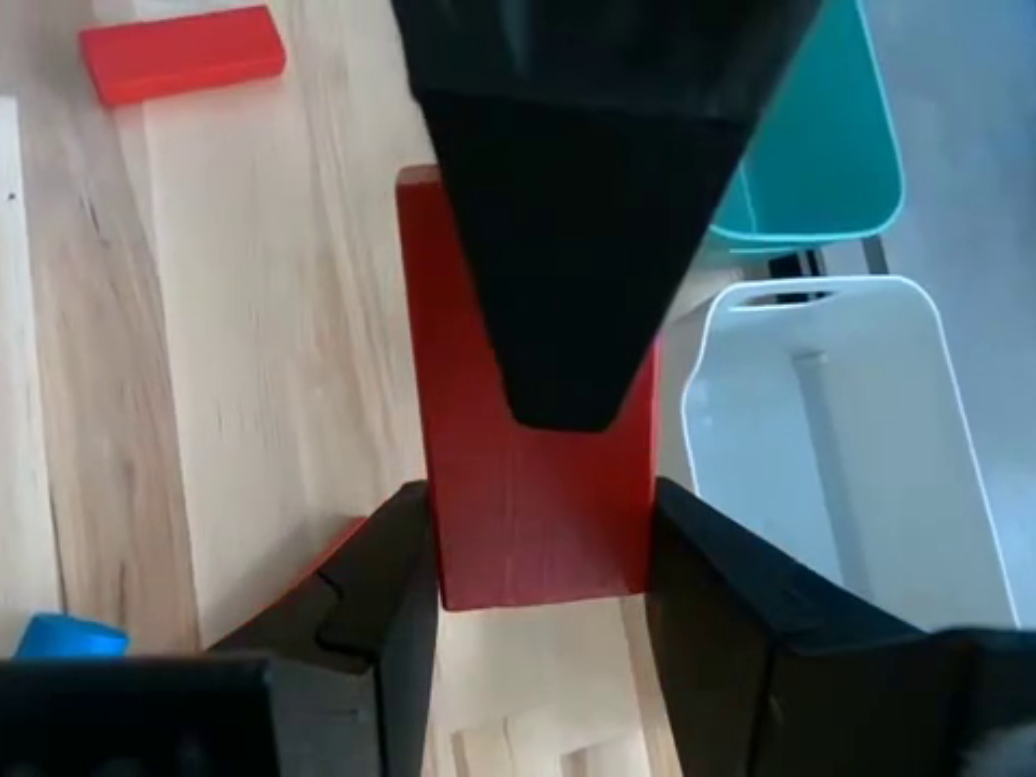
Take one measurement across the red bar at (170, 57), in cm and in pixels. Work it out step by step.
Real size ≈ 7.7 cm
Edge pixels: (88, 69), (280, 42)
Size in the image = sqrt((280 - 88)^2 + (69 - 42)^2) = 194 px
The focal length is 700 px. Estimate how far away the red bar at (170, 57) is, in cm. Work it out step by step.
Depth = focal length * real size / size in the image = 700 * 7.7 / 194 = 27.8 cm
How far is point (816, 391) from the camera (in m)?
0.38
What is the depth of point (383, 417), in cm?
30.0
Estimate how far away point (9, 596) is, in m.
0.24
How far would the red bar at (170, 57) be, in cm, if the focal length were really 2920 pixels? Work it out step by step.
Depth = focal length * real size / size in the image = 2920 * 7.7 / 194 = 115.9 cm
